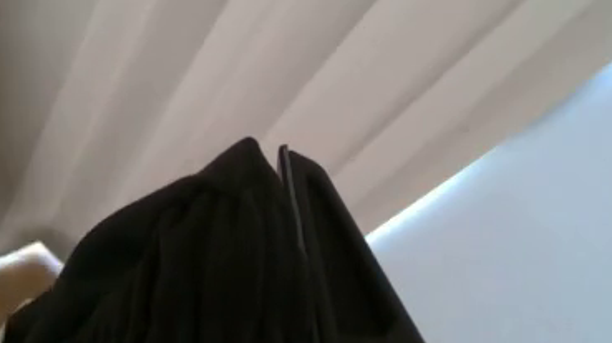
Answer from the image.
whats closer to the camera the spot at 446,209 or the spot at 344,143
spot at 344,143
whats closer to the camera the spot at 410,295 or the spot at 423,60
spot at 423,60
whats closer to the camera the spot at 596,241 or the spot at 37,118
spot at 37,118
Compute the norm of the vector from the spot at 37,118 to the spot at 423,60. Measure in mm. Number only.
604
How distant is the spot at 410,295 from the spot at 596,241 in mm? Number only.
401
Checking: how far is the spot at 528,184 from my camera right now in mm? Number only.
1040
